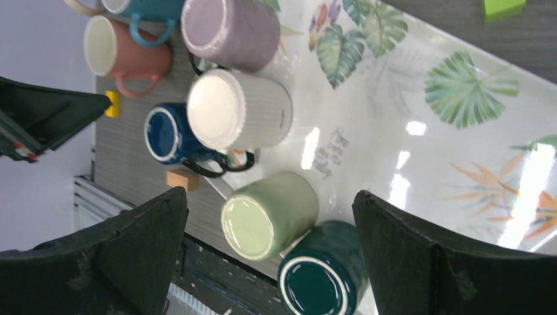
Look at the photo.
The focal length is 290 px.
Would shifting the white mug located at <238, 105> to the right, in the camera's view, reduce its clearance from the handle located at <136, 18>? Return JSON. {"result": "no"}
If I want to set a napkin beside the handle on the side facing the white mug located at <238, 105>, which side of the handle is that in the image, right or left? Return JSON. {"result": "right"}
